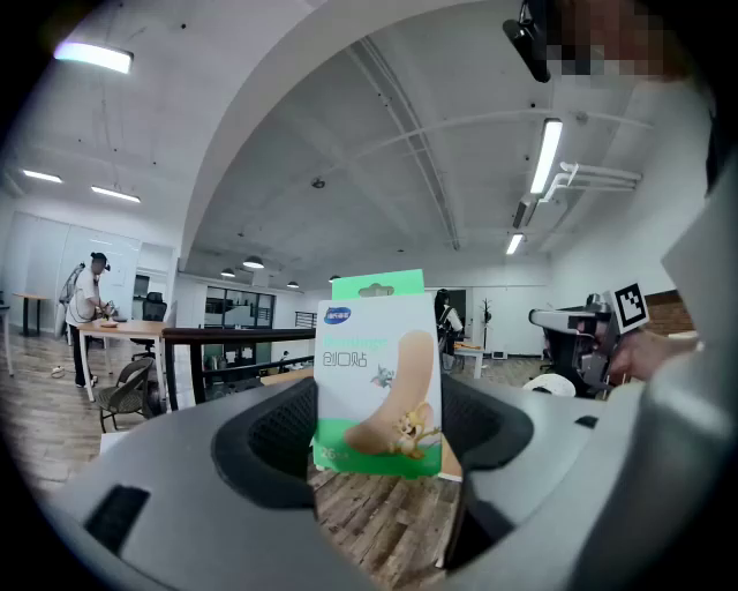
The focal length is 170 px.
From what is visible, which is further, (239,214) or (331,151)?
(239,214)

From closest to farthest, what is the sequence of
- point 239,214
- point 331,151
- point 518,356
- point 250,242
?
point 331,151 → point 239,214 → point 518,356 → point 250,242

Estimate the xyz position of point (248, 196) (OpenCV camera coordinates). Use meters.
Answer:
(-2.739, -2.167, 3.088)

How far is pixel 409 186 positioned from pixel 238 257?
6440 millimetres

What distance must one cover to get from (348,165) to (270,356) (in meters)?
8.540

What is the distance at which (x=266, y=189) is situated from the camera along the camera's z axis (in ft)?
9.784

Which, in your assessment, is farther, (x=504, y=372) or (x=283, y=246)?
(x=283, y=246)

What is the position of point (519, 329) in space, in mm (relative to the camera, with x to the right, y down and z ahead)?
(4400, 1053, 4241)

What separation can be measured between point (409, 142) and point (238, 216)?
4.456 meters

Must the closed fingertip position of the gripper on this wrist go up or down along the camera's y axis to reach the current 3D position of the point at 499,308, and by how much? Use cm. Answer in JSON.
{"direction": "down", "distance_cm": 38.9}

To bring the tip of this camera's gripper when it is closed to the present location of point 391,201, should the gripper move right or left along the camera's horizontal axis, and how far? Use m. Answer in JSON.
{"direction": "right", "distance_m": 0.418}

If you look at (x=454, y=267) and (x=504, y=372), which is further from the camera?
(x=454, y=267)

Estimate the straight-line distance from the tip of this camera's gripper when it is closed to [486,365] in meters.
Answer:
5.173

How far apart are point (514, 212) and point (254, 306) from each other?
28.567ft

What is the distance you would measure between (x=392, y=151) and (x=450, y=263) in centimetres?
419.3

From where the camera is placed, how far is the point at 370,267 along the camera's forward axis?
6.490 metres

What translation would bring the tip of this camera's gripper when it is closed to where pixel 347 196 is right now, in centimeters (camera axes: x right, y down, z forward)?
(-52.7, -213.3, 329.7)

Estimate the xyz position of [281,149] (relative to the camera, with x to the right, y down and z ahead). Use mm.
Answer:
(-1426, -2297, 2100)

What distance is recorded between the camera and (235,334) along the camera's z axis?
839mm

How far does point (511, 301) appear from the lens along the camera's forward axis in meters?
4.470

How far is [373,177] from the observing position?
2.845m

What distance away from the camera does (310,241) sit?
552.7 centimetres

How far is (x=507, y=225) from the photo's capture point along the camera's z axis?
140.82 inches

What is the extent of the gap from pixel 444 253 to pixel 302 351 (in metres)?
7.700

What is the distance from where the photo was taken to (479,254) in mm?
5096

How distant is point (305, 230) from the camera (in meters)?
4.749

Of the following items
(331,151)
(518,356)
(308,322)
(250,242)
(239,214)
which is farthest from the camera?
(308,322)
